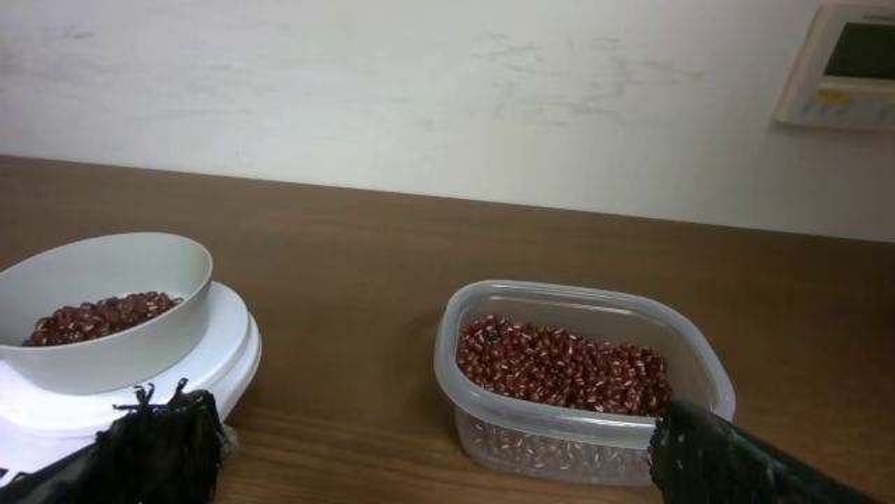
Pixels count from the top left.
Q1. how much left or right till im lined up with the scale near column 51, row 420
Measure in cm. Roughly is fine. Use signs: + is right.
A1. -21

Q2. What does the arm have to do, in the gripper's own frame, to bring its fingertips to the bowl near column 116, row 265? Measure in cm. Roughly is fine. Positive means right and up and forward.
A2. (-23, -7, 21)

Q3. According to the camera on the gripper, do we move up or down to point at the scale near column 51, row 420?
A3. down

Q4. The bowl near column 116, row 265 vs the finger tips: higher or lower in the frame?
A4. Higher

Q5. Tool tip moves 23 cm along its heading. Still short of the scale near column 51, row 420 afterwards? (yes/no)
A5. No

